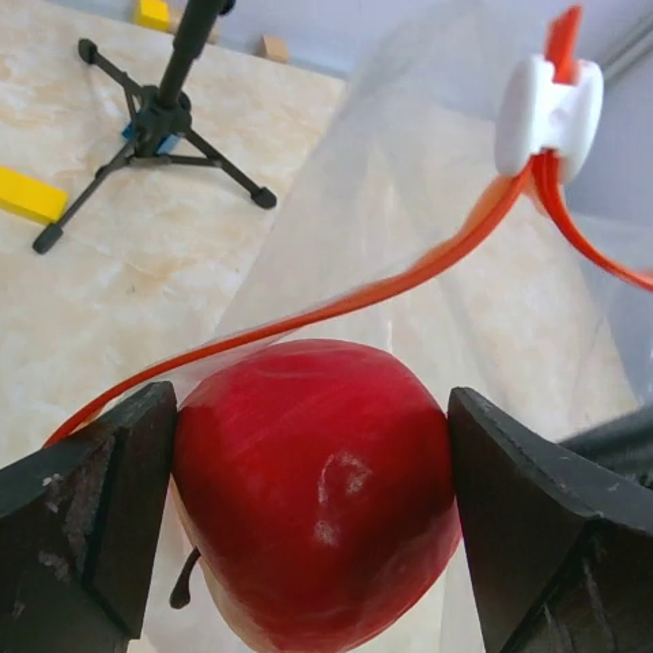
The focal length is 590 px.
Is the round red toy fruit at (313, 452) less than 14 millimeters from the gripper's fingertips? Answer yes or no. No
